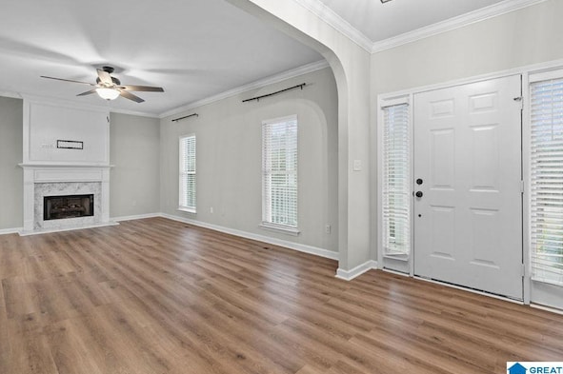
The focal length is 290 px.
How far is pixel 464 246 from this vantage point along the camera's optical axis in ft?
10.4

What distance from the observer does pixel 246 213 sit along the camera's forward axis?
5.53 m

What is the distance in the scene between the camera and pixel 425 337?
7.28 feet

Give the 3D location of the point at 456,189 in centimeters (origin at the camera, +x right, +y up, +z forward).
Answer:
(190, -3, 320)

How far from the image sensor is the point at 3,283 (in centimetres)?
322

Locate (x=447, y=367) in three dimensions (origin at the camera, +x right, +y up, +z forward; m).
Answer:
(1.05, -1.15, 1.88)

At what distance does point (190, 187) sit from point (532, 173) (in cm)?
637

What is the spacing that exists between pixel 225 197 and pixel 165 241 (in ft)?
4.73

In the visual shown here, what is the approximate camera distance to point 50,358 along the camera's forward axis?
6.26 feet

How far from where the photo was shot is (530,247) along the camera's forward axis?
2.81 meters

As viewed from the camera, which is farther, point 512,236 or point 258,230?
point 258,230

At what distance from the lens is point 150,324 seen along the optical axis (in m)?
2.37

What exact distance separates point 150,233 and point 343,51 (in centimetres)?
496

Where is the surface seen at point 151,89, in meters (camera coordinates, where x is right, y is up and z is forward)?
(-1.98, 1.48, 4.36)

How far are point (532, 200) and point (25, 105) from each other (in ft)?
27.9

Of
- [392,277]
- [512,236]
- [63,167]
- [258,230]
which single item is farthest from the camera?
[63,167]

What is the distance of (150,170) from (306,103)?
5489 millimetres

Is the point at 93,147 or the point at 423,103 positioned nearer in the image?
the point at 423,103

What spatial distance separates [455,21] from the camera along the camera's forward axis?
10.3 feet

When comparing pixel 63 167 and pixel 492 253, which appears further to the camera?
pixel 63 167

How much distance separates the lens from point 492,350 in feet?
6.76

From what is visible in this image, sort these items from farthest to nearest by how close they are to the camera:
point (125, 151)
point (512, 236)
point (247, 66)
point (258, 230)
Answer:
point (125, 151), point (258, 230), point (247, 66), point (512, 236)

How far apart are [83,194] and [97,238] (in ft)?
6.28
